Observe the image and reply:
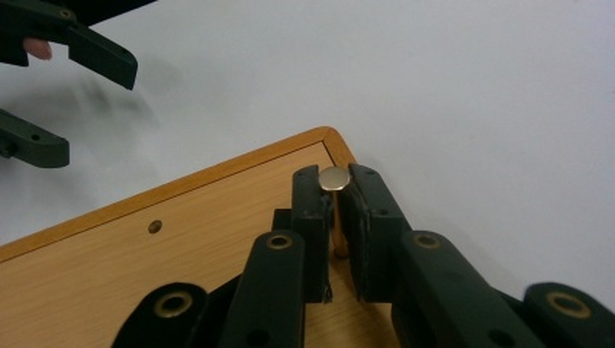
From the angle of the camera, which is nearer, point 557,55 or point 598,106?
point 598,106

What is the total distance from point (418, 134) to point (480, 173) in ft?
0.123

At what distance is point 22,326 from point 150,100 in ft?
0.511

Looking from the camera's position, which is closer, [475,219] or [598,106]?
[475,219]

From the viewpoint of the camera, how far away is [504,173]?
150mm

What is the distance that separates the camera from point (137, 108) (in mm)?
219

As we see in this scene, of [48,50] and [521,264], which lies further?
[48,50]

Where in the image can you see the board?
[180, 239]

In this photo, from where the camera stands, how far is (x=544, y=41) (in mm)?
204

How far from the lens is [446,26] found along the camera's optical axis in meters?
0.229

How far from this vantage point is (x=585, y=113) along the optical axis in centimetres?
16.5

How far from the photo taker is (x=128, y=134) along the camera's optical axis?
0.205m

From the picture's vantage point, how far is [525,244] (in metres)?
0.129

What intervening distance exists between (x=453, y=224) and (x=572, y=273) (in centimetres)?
4.4

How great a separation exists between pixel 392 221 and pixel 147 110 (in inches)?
7.91

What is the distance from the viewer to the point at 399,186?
6.07 inches

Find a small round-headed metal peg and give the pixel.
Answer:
(334, 179)

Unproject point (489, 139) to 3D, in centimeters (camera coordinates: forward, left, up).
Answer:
(16.3, -9.5, 1.7)

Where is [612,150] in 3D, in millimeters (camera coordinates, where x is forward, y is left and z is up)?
(149, -146, 11)
